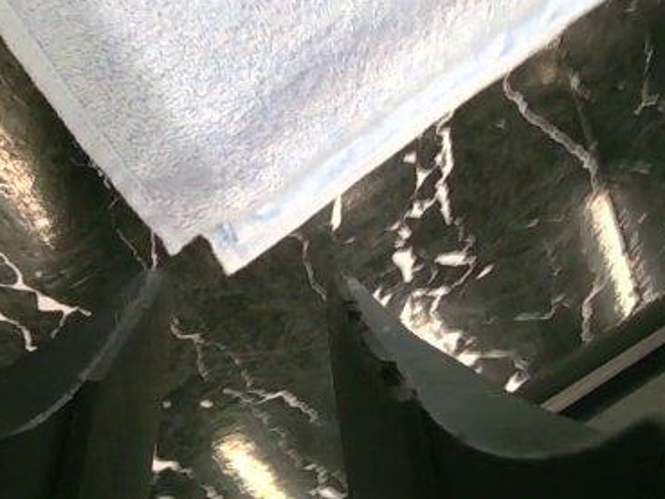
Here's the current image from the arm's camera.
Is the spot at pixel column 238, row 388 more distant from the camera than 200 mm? yep
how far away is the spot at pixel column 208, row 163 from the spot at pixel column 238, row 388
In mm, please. 94
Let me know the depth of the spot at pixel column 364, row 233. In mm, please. 263
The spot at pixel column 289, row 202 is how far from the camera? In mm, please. 242
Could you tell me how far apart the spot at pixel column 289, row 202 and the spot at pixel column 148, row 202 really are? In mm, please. 48
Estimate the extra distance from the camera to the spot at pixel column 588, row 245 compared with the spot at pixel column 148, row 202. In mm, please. 73
